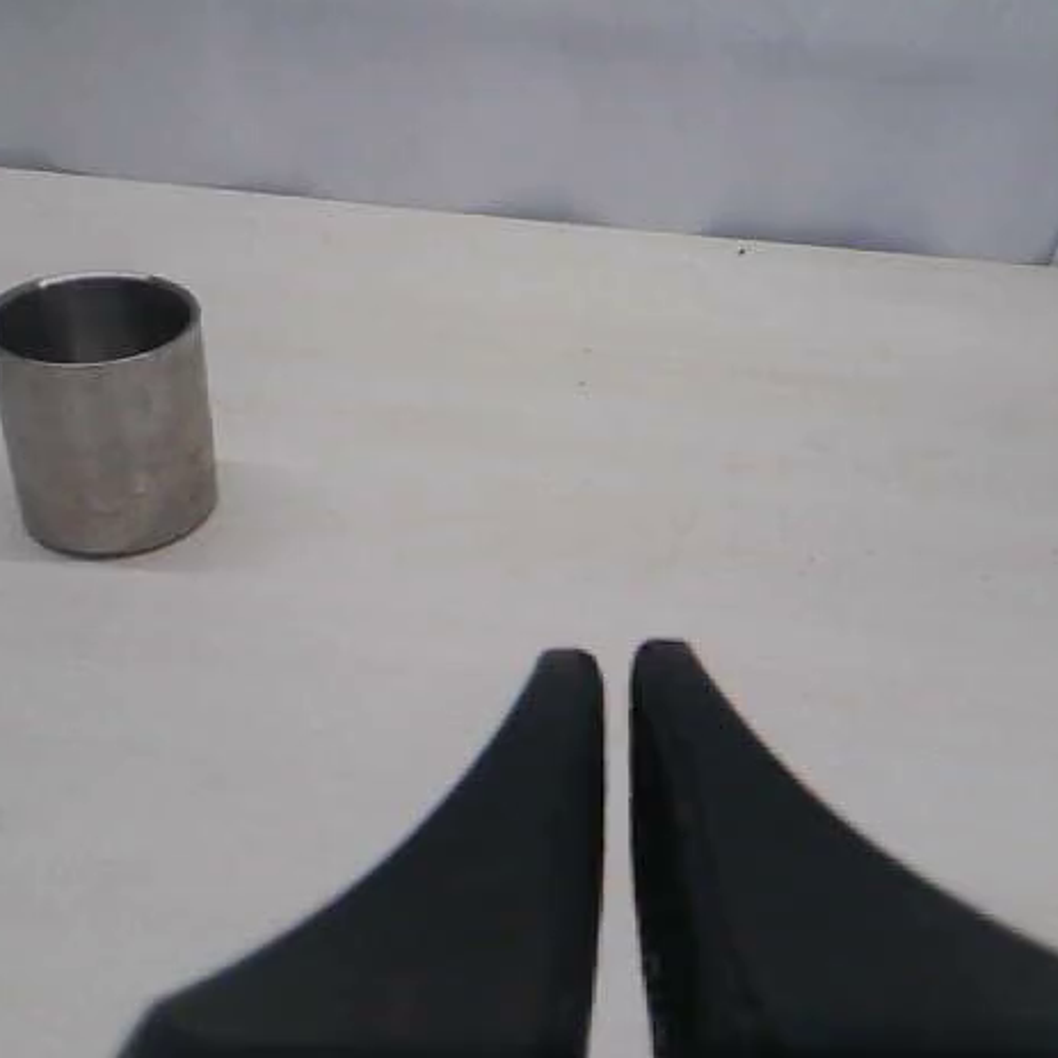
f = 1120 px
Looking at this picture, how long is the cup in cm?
10.3
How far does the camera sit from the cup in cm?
39.7
